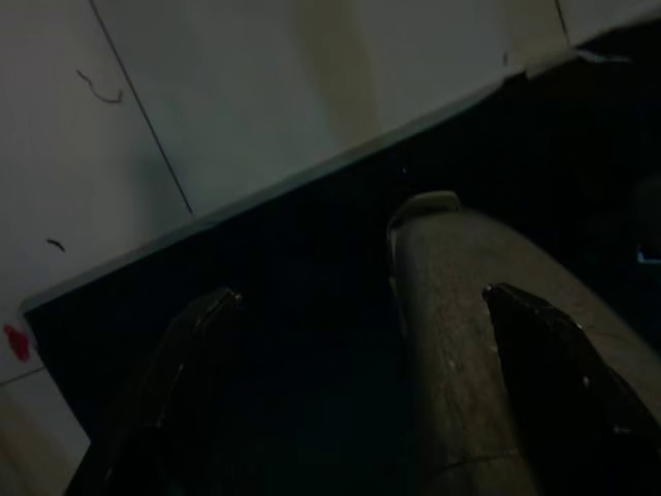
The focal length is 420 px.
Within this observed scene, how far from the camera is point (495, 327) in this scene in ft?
0.337

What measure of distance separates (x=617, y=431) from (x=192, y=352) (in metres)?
0.071

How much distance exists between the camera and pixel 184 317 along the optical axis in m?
0.087

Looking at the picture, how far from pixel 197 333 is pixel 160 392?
0.015 meters

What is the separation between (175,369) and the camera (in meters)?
0.073

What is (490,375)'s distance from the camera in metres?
0.107

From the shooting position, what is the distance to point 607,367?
7.4 centimetres

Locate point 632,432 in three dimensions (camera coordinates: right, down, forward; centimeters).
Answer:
(4.5, 2.8, 6.3)

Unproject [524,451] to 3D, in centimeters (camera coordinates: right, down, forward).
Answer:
(4.4, 4.7, 9.6)

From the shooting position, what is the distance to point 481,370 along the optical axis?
10.7cm

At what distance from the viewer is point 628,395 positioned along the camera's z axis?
0.069 meters

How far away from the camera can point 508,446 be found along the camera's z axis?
0.099 m

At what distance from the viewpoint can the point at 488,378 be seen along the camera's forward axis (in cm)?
10.7

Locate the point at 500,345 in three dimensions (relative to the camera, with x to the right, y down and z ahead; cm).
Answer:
(3.9, 2.3, 9.9)
